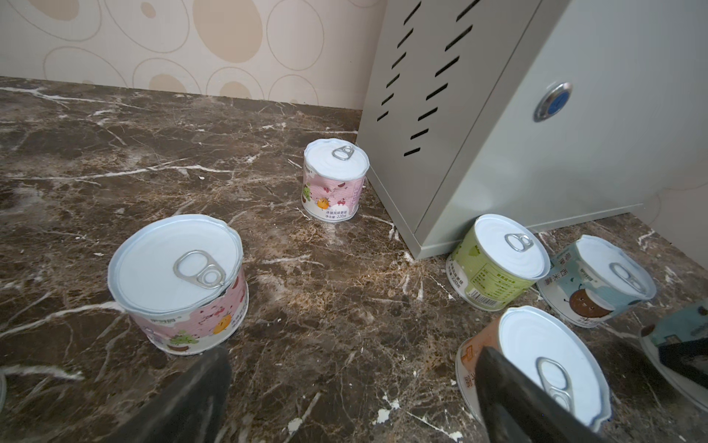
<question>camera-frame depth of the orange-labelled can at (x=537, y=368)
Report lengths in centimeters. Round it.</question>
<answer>17</answer>
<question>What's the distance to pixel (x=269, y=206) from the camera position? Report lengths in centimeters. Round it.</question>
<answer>29</answer>
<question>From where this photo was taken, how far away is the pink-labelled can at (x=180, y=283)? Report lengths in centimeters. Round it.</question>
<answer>15</answer>
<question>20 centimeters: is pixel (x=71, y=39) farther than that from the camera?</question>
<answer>Yep</answer>
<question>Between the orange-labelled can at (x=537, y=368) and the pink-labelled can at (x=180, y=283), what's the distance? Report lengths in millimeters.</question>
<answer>238</answer>
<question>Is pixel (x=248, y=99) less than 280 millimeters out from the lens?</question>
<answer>Nope</answer>
